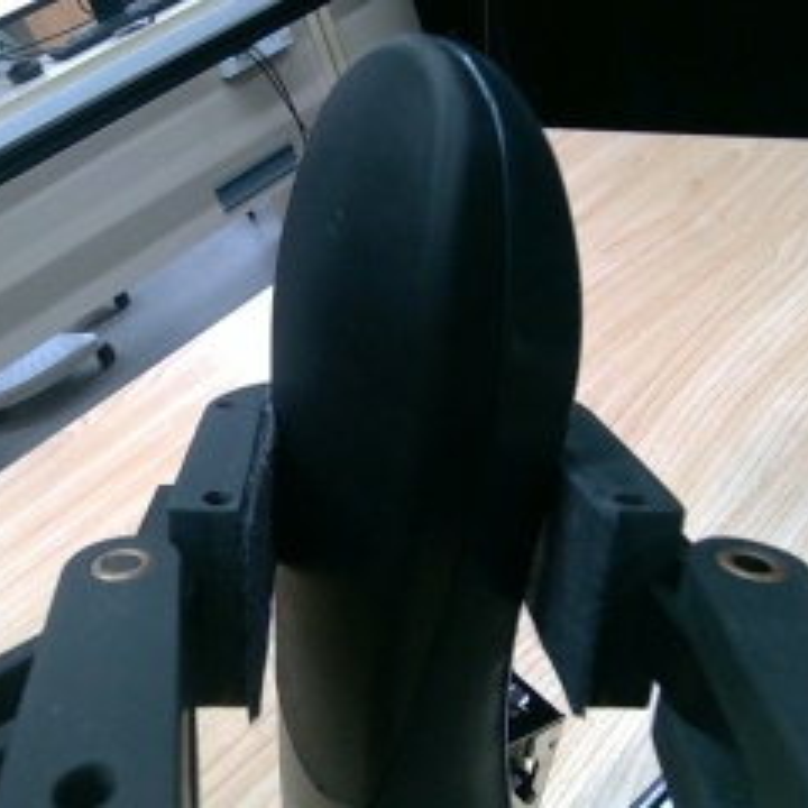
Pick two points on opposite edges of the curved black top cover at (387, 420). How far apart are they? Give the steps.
Actual span ~ 3.5 cm
Edge pixels: (277, 420), (563, 420)
Span in pixels = 563 - 277 = 286 px
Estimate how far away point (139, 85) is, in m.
1.134
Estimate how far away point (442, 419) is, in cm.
7.3
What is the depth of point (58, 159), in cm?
139.1
